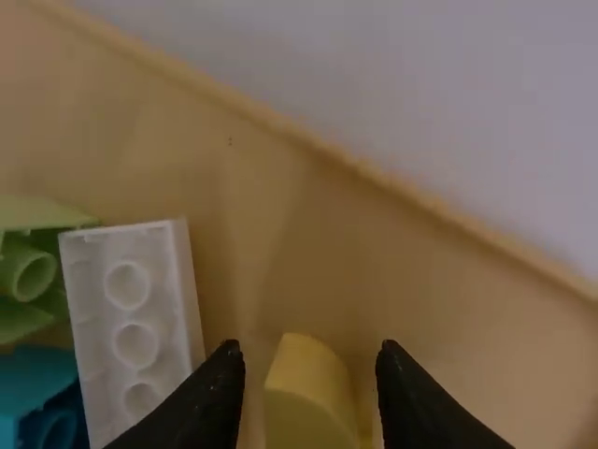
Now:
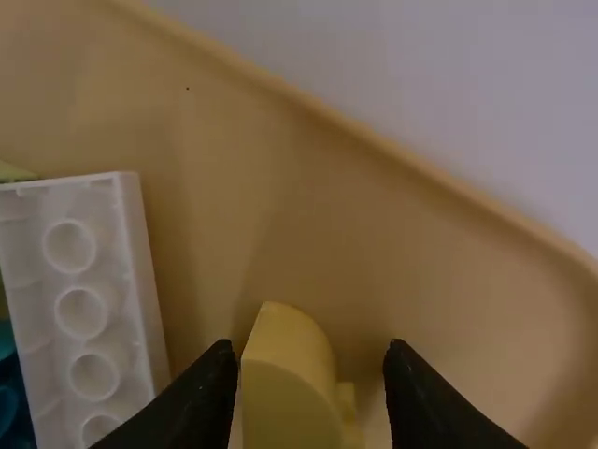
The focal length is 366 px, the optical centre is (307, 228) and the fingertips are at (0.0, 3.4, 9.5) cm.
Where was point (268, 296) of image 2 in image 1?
[289, 327]
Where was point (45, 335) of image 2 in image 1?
[102, 365]
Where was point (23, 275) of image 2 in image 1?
[87, 311]
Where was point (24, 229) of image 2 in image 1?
[89, 270]
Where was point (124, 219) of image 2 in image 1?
[175, 261]
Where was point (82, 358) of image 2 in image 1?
[135, 387]
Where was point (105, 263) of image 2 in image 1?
[157, 300]
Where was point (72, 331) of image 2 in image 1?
[126, 361]
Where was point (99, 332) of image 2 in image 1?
[151, 363]
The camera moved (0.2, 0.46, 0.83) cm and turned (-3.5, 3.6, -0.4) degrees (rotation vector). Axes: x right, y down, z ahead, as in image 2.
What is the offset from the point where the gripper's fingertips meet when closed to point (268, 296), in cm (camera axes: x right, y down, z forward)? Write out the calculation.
Same point in image 1: (289, 327)
Lens distortion: small
Without the rotation = (289, 327) rotated by (3.5, -3.6, 0.4) degrees = (266, 304)
Disparity in y = 304 - 296 = 8 px, too small to triangulate
Depth ≈ 9.5 cm
Right of the camera = (x - centre x) × depth / focal length = (268 - 307) × 9.5 / 366 = -1.0 cm
Down from the camera = (y - centre y) × depth / focal length = (296 - 228) × 9.5 / 366 = 1.8 cm
From the fingertips = (right, down, depth) - fingertips = (-1.0, 1.8, 9.5) - (0.0, 3.4, 9.5) = (-1.0, -1.6, 0.0) cm
Between the fingers? maybe
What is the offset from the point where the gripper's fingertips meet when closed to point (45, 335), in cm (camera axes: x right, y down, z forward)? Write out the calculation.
Same point in image 1: (102, 365)
Lens distortion: small
Without the rotation = (102, 365) rotated by (3.5, -3.6, 0.4) degrees = (75, 343)
Disparity in x = 75 - 45 = 30 px
Pixels from centre = 75 - 307 = -232 px
Depth = (focal length × move right - pixels from centre × move ahead) / disparity = (366 × 0.2 - (-232) × 0.83) / 30 = (73.2 - (-192.56)) / 30 = 265.76 / 30 = 8.9 cm
Right of the camera = (x - centre x) × depth / focal length = (45 - 307) × 8.9 / 366 = -6.4 cm
Down from the camera = (y - centre y) × depth / focal length = (335 - 228) × 8.9 / 366 = 2.6 cm
From the fingertips = (right, down, depth) - fingertips = (-6.4, 2.6, 8.9) - (0.0, 3.4, 9.5) = (-6.4, -0.8, -0.6) cm
Between the fingers? no
